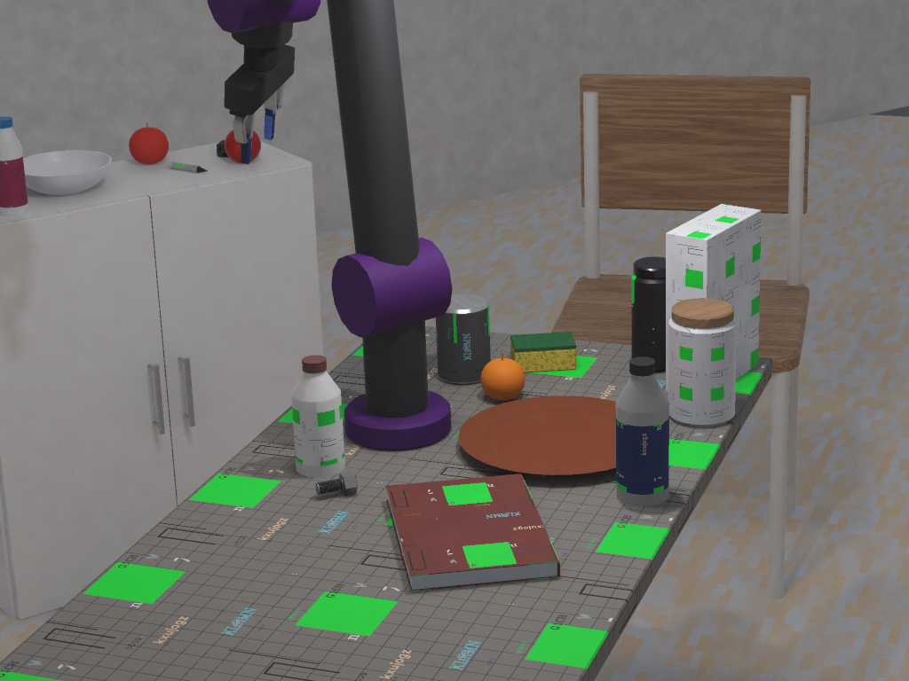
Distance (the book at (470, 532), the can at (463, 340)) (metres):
0.5
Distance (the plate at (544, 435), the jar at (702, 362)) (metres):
0.2
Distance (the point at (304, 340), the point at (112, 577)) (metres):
1.5
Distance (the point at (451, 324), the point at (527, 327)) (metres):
2.2
